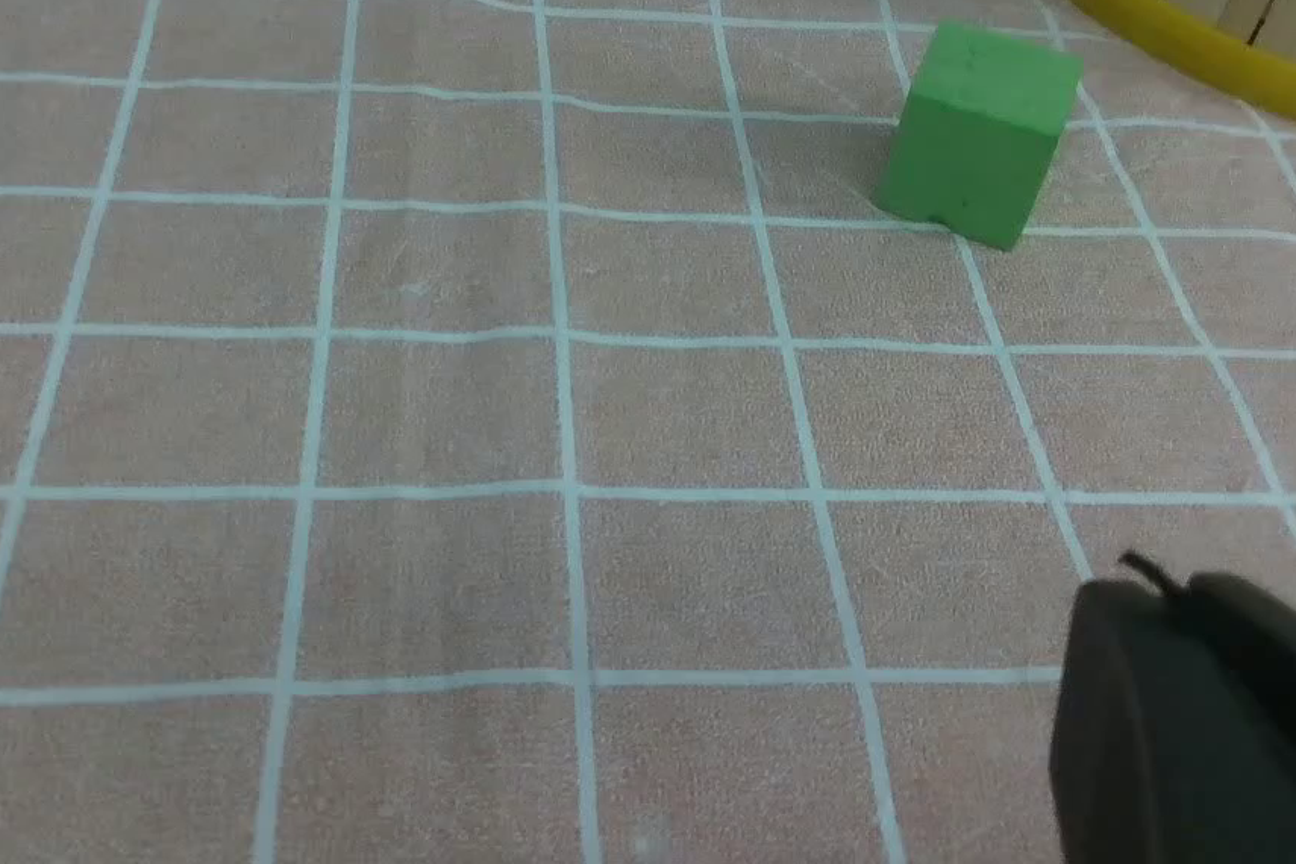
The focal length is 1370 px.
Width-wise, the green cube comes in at 1.3 inches.
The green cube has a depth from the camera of 11.7 inches.
